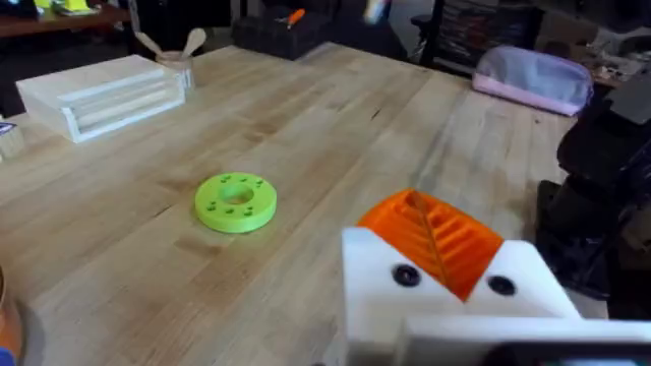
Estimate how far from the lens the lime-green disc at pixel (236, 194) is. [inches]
16.9 inches

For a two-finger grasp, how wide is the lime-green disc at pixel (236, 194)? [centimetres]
8.6 centimetres

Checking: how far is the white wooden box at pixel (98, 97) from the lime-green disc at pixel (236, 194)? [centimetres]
26.3 centimetres

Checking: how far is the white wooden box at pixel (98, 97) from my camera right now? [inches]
20.2 inches

